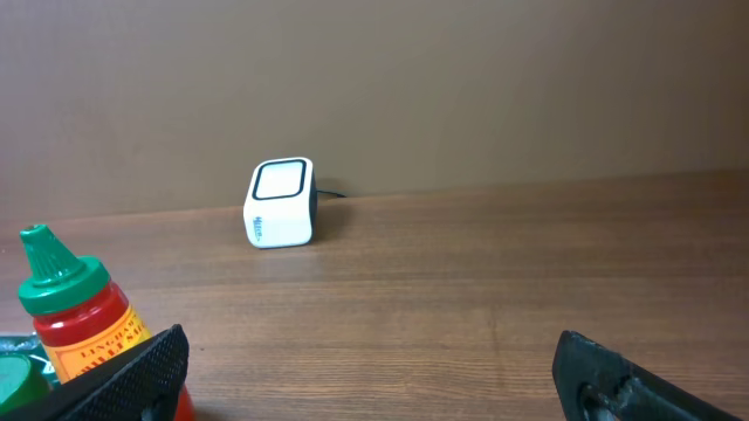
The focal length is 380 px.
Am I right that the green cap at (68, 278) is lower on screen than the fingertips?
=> No.
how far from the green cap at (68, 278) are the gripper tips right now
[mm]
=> The gap from the gripper tips to the green cap at (68, 278) is around 197 millimetres.
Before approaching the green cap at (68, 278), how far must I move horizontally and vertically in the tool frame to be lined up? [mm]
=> To line the gripper up with the green cap at (68, 278) in its own frame, it should move 165 millimetres left and 48 millimetres down.
